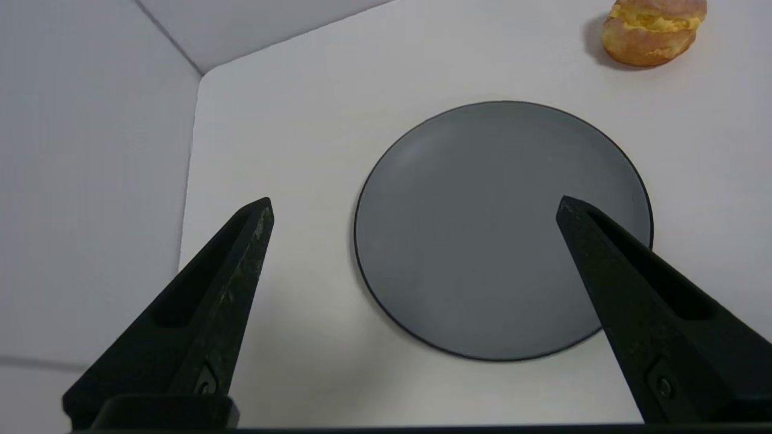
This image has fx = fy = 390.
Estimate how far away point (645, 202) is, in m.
0.279
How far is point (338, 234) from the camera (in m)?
0.368
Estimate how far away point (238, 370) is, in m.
0.339
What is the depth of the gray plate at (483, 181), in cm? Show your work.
True size ≈ 22.3 cm
Edges: (428, 345), (566, 113)
Size in pixels = √((566 − 428)² + (345 − 113)²) = 270 px
Distance from the camera = focal length × true size ÷ size in pixels = 390 × 22.3 ÷ 270 = 32.2 cm
